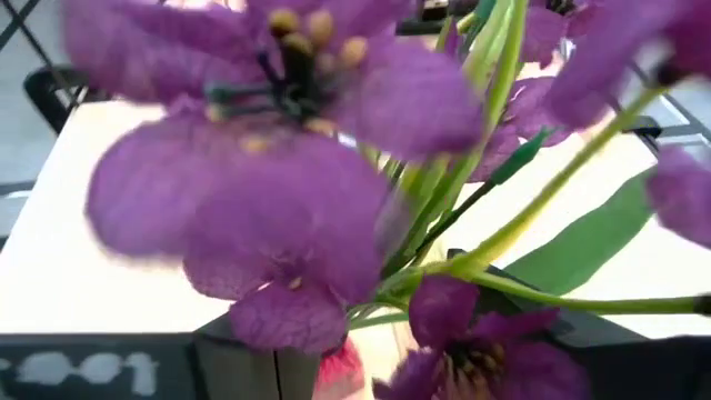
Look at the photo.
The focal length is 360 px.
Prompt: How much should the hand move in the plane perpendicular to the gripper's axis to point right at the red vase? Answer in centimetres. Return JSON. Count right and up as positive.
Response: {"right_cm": -2.5, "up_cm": -17.6}

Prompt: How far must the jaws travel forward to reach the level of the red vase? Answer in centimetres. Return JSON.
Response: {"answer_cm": 12.7}

